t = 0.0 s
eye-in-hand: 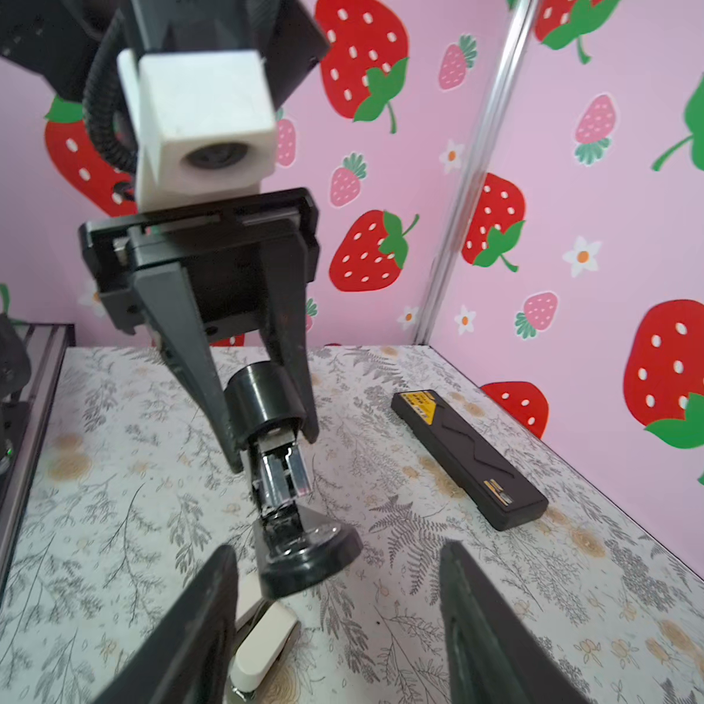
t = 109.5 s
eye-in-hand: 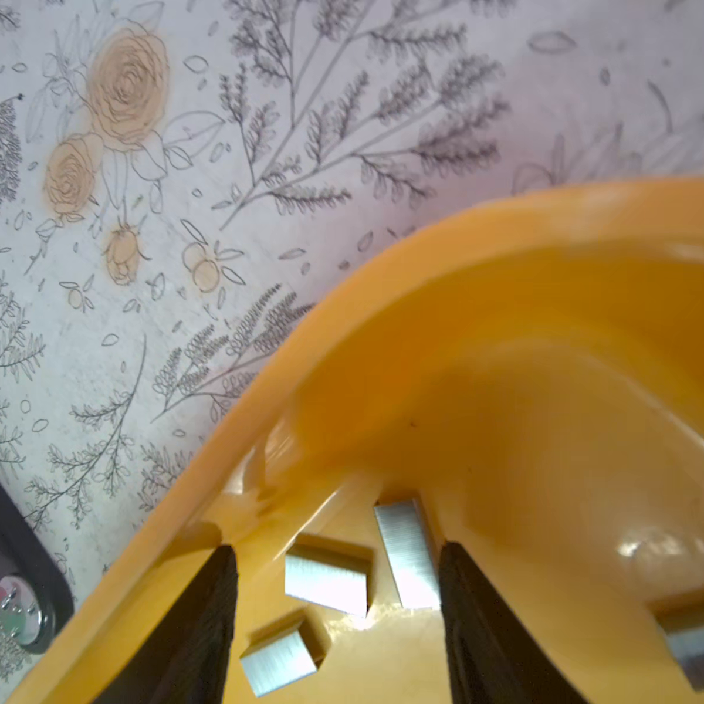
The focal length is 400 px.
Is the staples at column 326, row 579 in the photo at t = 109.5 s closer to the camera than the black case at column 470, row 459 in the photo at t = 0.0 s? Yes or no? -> yes
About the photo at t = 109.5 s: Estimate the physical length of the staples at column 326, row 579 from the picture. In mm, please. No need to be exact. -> ~26mm
